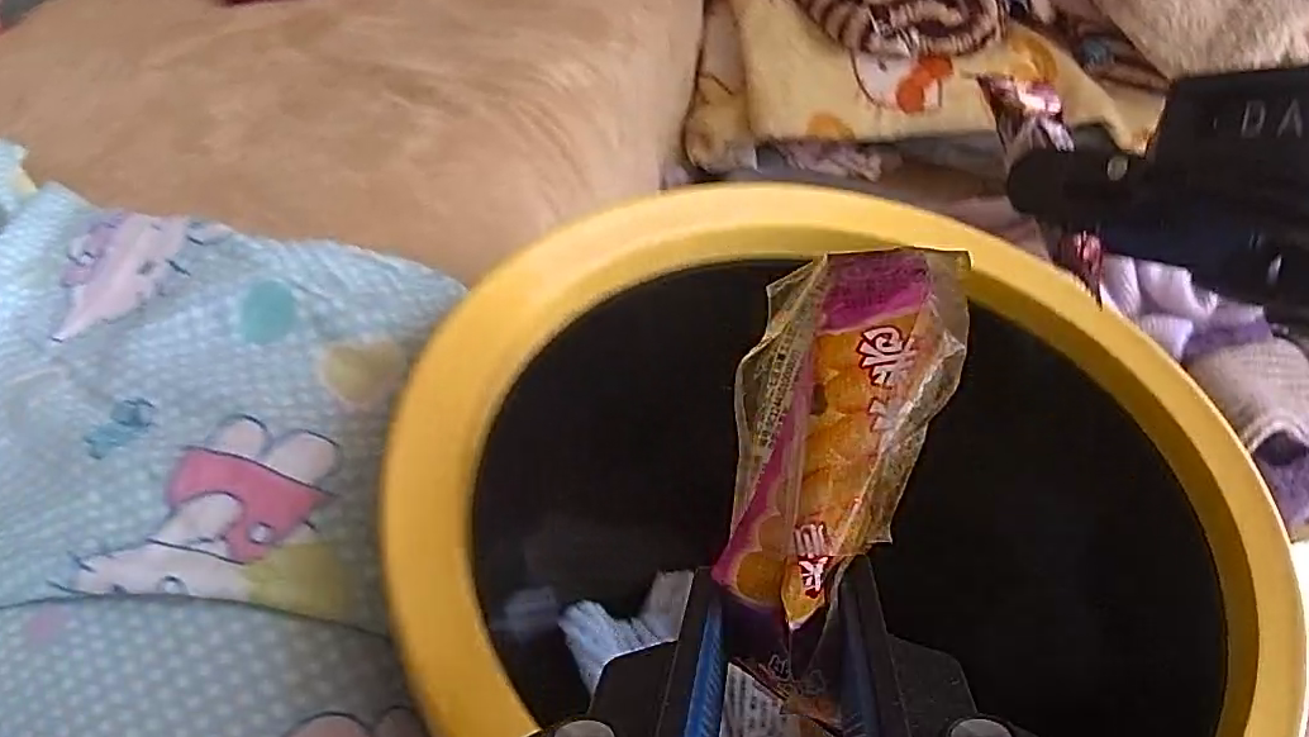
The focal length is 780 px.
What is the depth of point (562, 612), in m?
0.32
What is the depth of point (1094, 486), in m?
0.28
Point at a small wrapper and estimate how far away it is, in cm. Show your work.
Location: (852, 365)
Edge pixels: (738, 433), (902, 491)
Size in the image = √((902 − 738)² + (491 − 433)²) = 174 px
Actual size ≈ 2.6 cm
Depth = focal length × actual size / size in the image = 780 × 2.6 / 174 = 11.7 cm
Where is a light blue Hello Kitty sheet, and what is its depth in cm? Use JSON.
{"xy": [128, 394], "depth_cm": 19.1}
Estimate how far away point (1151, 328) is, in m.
0.52
